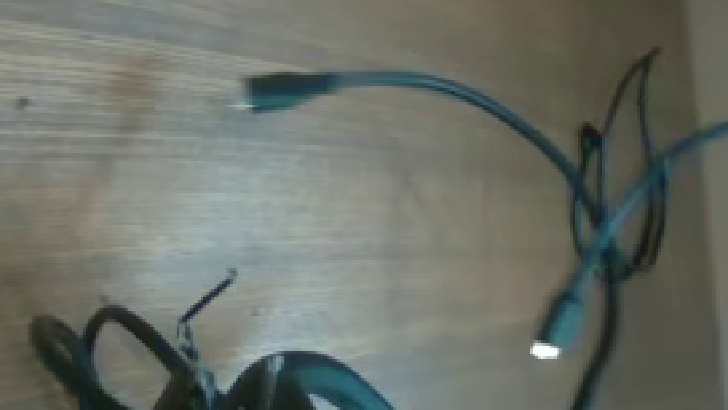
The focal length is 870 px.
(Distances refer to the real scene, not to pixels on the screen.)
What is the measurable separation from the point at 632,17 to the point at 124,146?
24.36 inches

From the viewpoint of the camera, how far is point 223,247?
1.312ft

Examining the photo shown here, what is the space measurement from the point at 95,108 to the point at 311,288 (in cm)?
15.7

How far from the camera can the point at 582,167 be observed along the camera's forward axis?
2.373ft

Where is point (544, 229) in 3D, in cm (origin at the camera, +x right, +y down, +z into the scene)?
(12.9, 1.6, 66.5)

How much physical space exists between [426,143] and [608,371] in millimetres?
299

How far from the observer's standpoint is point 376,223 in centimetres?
49.6

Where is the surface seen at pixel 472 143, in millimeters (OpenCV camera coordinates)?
(69, -42, 590)

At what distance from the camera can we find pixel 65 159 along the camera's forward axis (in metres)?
0.331

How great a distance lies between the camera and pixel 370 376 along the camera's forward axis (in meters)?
0.487

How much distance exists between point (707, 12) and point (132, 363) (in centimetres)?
81.1

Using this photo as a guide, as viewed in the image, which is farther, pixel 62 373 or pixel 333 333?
pixel 333 333

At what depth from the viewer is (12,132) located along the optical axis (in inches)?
12.29

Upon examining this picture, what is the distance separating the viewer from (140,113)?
36.3cm

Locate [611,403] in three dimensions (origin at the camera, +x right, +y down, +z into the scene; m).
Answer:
(0.191, 0.154, 0.740)

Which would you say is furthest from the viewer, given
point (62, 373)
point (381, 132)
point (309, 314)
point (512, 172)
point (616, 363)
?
point (616, 363)

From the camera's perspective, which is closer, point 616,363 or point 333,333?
point 333,333

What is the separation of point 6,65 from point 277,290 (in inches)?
6.95

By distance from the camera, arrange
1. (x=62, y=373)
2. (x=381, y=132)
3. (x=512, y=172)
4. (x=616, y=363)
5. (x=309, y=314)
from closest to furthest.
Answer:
(x=62, y=373) < (x=309, y=314) < (x=381, y=132) < (x=512, y=172) < (x=616, y=363)

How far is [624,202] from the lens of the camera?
75.6 cm

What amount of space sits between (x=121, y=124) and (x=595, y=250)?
44.0cm

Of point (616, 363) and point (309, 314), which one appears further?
point (616, 363)

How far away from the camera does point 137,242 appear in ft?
1.182
